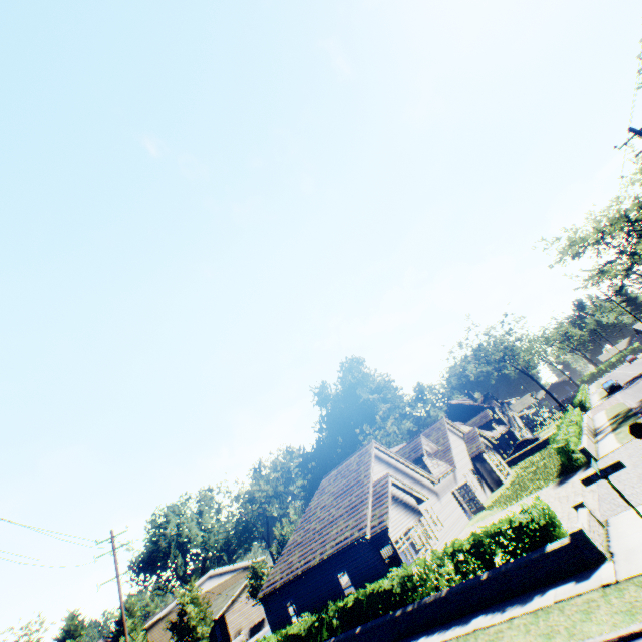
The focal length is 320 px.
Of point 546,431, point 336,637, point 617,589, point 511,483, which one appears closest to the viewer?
point 617,589

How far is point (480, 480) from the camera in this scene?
101ft

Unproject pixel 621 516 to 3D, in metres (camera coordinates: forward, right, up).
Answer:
(10.91, 10.21, -6.63)

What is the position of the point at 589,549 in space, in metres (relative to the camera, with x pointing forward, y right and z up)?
(9.32, 7.79, -6.63)

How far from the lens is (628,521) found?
33.9 feet

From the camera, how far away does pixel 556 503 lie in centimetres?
1652

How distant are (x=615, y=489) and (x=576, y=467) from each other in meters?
17.0

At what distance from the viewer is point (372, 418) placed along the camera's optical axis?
7700cm

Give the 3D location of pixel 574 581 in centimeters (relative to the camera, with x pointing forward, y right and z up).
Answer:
(905, 714, -734)

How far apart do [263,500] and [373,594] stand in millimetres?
64039

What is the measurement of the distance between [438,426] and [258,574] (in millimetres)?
29203

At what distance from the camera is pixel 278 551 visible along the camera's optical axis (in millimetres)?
43500

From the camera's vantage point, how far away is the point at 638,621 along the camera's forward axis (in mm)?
6457

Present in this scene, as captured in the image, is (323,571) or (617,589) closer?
(617,589)

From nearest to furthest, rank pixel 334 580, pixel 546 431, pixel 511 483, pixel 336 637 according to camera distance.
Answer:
pixel 336 637 → pixel 334 580 → pixel 511 483 → pixel 546 431

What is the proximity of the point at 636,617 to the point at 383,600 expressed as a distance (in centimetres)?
976

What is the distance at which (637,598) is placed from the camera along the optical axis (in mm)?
7043

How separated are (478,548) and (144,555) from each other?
288 ft

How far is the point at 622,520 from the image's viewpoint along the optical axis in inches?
418

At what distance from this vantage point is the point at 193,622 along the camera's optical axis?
105 feet

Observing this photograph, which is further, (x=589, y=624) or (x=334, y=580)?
(x=334, y=580)

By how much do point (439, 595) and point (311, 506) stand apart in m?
13.5

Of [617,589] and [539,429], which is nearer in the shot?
[617,589]
